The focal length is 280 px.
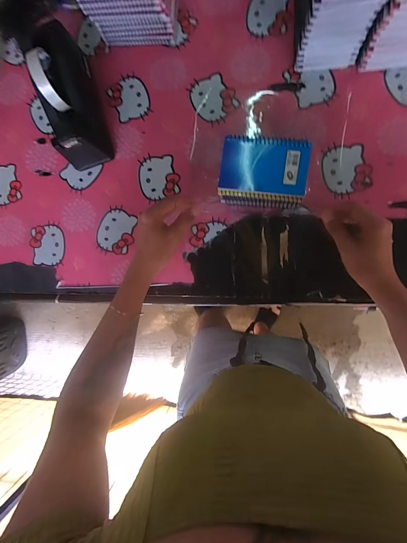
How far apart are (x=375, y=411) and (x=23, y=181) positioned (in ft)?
5.09

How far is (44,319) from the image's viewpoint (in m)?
1.56

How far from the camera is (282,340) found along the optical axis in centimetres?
69.1

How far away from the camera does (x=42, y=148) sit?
0.56 meters

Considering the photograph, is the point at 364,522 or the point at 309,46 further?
the point at 309,46

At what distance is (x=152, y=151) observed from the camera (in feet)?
1.70

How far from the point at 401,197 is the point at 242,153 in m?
0.26

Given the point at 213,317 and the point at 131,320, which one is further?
the point at 213,317

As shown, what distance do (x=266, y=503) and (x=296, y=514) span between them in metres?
0.02

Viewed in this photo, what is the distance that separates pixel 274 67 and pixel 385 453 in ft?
1.83

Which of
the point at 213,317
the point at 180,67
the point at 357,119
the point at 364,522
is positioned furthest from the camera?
the point at 213,317

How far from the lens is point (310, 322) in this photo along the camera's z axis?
1.33 metres

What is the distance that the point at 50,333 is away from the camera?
1568 mm

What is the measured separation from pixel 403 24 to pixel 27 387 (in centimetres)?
186.2

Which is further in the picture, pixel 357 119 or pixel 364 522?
pixel 357 119

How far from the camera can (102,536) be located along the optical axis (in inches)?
7.52

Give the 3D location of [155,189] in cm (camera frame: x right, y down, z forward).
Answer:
(-8.8, -14.9, 51.6)

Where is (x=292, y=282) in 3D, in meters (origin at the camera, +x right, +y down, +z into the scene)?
(0.151, 0.018, 0.479)

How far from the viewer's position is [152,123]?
0.52 m

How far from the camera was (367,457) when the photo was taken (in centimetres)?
21.2

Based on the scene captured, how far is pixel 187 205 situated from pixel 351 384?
1313mm

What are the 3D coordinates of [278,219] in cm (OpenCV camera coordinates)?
(12.8, -8.9, 48.0)

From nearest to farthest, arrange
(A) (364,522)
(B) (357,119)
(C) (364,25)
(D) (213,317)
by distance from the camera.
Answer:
(A) (364,522)
(C) (364,25)
(B) (357,119)
(D) (213,317)
